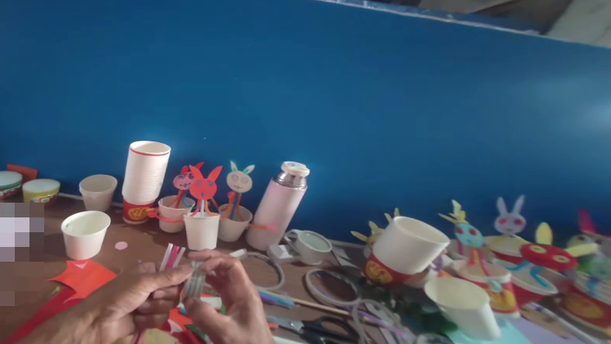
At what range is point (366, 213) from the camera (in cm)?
63.0

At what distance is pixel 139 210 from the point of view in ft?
1.38

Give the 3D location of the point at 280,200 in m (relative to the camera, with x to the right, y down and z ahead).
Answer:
(-0.047, 0.068, 0.474)

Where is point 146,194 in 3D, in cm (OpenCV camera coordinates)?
(-29.0, 6.7, 40.7)

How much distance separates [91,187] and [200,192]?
0.700ft

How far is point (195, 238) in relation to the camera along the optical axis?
428mm

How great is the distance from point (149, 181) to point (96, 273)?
194 mm

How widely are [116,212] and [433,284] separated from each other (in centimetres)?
59.1

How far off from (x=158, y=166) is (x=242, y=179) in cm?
16.9

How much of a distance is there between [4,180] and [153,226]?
1.101 ft

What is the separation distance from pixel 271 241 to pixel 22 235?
1.475 feet

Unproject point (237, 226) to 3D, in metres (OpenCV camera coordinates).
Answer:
(-0.135, 0.148, 0.506)

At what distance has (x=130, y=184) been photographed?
387mm

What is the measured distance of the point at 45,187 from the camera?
36.7 centimetres

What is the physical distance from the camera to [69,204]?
40.0 cm

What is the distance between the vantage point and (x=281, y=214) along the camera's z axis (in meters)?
0.49

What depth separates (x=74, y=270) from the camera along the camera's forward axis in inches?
12.15

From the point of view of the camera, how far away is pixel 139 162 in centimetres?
36.5
